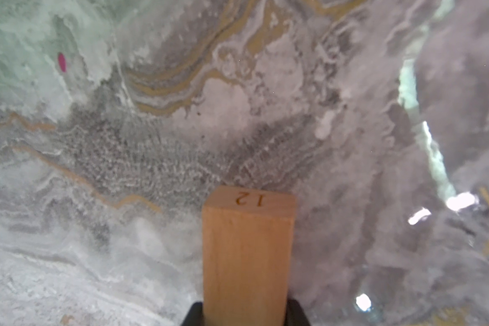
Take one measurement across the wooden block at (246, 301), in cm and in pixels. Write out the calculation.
Real span ≈ 2.4 cm
Opposite edges: (203, 297), (285, 306)
Apparent span = sqrt((285 - 203)^2 + (306 - 297)^2) = 82 px
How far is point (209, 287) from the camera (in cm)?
8.3
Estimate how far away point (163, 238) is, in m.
0.101
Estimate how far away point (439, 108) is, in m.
0.069
